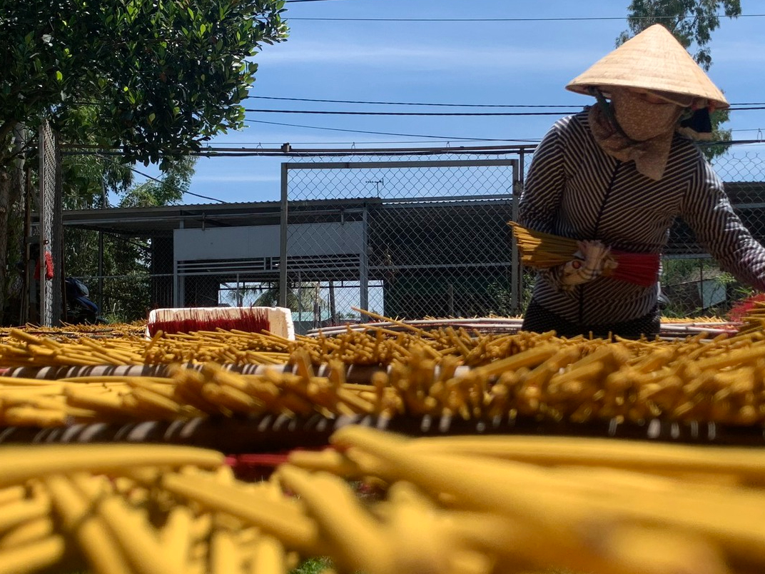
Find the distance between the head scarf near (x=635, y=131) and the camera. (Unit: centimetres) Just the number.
281.9

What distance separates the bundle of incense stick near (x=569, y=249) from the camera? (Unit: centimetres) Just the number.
265.1

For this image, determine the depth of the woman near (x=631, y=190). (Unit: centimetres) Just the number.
286.5

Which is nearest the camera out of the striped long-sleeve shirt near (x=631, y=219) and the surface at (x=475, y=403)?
surface at (x=475, y=403)

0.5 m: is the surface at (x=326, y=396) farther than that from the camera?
yes

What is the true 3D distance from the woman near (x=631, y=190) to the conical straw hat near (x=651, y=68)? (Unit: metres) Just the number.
0.349

